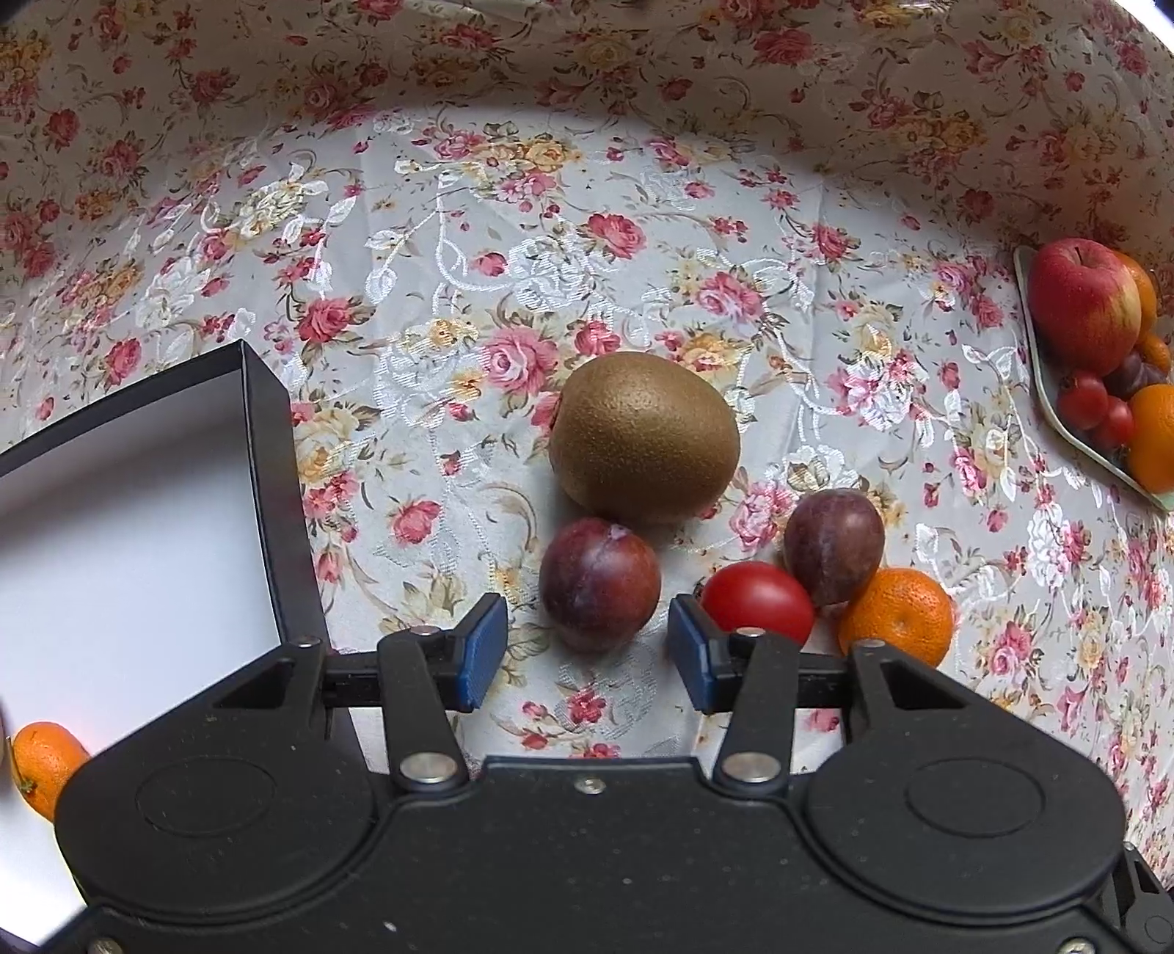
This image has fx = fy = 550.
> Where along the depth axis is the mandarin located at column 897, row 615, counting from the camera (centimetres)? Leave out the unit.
15
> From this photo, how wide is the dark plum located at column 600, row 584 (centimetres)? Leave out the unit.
3
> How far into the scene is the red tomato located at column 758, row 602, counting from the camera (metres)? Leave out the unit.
0.14
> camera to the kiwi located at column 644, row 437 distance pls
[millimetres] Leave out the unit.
142
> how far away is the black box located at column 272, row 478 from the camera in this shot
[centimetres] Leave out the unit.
13
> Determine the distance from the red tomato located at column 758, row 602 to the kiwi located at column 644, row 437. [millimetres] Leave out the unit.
54
